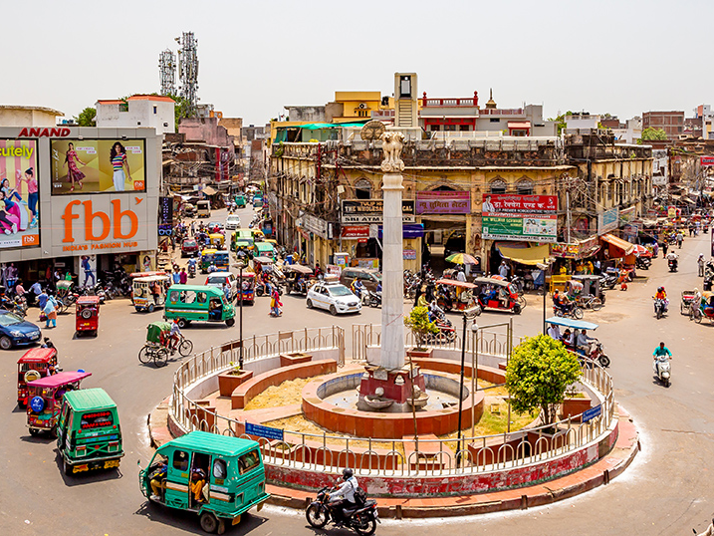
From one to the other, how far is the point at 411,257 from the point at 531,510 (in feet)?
92.6

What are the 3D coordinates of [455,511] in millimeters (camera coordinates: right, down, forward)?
(1707, 4217, 14718)

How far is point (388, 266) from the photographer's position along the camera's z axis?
19.2 m

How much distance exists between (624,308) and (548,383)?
21.3 m

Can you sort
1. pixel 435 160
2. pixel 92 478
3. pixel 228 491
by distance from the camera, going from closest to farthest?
1. pixel 228 491
2. pixel 92 478
3. pixel 435 160

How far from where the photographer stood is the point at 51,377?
63.2 feet

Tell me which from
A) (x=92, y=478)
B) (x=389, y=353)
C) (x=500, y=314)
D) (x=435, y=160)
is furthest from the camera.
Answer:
(x=435, y=160)

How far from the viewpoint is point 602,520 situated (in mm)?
14459

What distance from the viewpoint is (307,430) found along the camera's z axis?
740 inches

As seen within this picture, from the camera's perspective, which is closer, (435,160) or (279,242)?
(435,160)

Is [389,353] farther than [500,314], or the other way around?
[500,314]

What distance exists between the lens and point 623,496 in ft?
51.0

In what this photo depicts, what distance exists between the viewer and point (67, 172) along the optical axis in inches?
1489

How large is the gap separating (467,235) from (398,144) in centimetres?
2416

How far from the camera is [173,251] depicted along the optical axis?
58224mm

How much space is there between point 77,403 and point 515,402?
8.76 m

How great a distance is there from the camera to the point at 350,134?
1975 inches

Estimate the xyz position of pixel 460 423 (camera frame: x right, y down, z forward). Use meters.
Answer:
(2.12, 3.19, 17.40)

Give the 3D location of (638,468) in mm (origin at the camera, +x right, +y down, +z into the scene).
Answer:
(5614, 3998, 16977)

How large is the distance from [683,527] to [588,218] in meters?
35.2

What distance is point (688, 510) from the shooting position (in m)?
14.8

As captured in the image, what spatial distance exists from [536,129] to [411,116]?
910 inches
